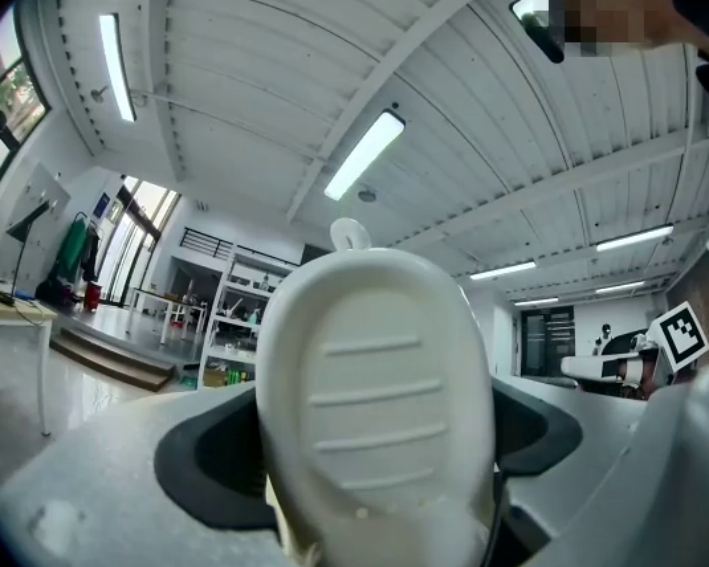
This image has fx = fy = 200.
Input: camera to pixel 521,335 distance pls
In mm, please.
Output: 4995
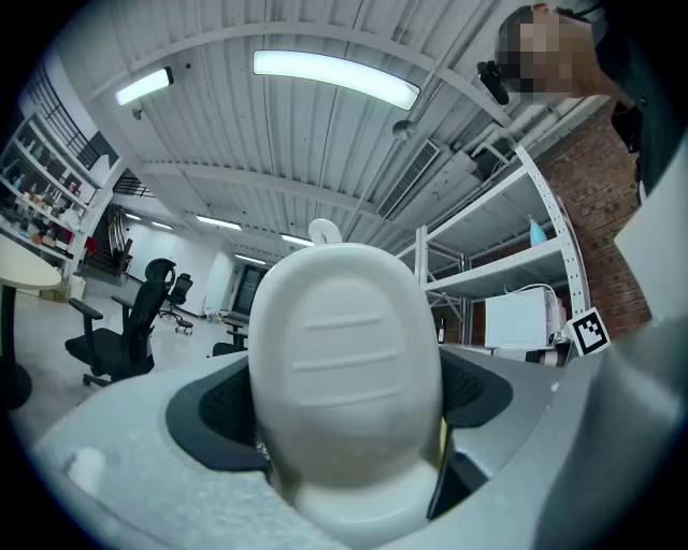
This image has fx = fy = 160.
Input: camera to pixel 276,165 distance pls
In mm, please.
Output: 1903
